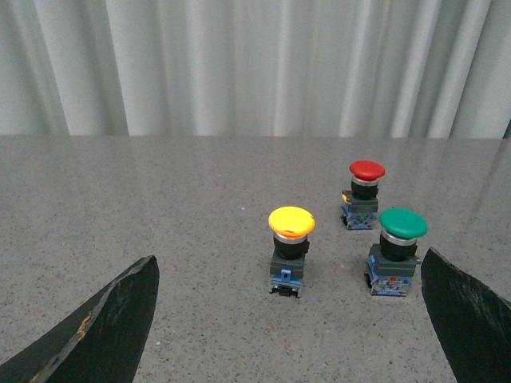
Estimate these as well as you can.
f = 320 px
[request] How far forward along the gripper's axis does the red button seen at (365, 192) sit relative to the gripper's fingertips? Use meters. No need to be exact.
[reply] 0.23 meters
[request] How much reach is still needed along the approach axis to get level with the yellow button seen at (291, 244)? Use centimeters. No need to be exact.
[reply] 13 centimeters
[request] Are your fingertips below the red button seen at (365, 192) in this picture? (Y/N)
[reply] Y
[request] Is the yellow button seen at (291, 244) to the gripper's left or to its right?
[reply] right
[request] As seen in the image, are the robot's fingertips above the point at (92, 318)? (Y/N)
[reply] Y
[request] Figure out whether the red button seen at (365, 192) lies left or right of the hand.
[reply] right
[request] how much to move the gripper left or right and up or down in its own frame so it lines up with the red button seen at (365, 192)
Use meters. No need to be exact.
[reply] right 0.11 meters, down 0.10 meters
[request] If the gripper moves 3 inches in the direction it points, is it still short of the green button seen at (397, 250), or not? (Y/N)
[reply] Y
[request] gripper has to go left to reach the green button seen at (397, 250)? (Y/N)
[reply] N
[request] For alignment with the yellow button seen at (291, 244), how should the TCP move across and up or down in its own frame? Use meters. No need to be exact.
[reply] right 0.02 meters, down 0.09 meters
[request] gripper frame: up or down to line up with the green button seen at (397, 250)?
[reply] down
